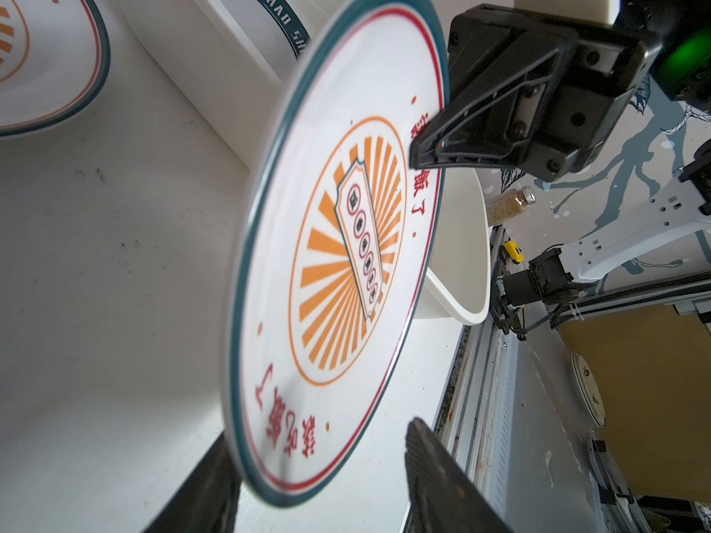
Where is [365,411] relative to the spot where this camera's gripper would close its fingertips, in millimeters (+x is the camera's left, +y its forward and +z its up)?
(-15, 69, -24)

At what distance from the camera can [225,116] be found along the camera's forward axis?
21.9cm

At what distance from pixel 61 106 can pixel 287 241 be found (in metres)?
0.188

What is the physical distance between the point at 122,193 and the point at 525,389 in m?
0.674

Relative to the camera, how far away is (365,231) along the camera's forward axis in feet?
0.436

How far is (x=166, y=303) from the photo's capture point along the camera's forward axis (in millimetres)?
179

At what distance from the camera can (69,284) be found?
14.5cm

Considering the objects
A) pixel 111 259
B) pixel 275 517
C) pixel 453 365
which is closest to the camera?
pixel 111 259

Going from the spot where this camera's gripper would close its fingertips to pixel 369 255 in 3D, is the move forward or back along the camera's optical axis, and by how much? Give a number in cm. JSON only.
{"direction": "forward", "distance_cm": 4.9}

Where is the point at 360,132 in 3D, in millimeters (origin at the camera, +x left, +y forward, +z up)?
(-1, 104, 44)

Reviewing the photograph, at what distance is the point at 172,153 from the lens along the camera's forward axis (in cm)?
21.2

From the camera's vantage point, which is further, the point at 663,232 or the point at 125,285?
the point at 663,232

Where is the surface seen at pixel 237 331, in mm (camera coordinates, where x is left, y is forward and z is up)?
(24, 58, -12)

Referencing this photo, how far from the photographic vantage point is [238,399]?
6.2 centimetres

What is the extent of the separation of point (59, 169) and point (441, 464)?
230mm

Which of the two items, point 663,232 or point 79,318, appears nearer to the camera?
point 79,318

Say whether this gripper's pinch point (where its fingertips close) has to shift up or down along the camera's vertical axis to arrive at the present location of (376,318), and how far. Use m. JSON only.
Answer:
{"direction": "up", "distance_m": 0.023}

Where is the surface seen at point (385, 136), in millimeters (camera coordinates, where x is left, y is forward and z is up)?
(-12, 125, 51)

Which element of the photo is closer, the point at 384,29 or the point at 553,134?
the point at 384,29

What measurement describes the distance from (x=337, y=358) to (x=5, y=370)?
15.0 cm

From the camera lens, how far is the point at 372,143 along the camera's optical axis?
4.57 inches

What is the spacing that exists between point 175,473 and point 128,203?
153 millimetres

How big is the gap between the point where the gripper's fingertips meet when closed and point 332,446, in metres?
0.039

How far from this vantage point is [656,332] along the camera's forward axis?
2.820 feet

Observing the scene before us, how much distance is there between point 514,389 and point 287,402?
22.87 inches

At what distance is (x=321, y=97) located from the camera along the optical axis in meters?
0.072

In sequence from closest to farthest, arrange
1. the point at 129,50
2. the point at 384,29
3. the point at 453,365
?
the point at 384,29 < the point at 129,50 < the point at 453,365
